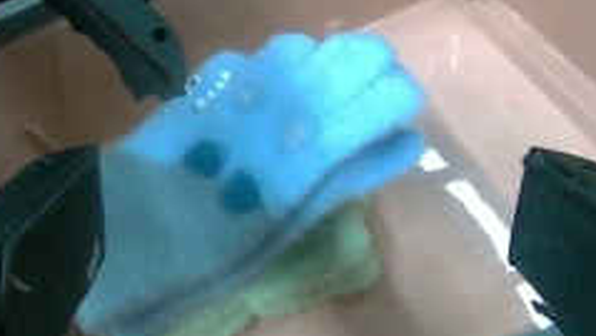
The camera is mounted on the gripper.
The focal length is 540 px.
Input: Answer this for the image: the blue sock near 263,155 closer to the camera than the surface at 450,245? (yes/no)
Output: yes
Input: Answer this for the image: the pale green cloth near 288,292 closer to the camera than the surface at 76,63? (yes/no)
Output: yes
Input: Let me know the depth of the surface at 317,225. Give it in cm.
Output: 18.9cm
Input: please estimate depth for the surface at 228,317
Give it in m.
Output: 0.199m
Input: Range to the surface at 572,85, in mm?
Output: 254mm
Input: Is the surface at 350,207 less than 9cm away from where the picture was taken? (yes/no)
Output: no
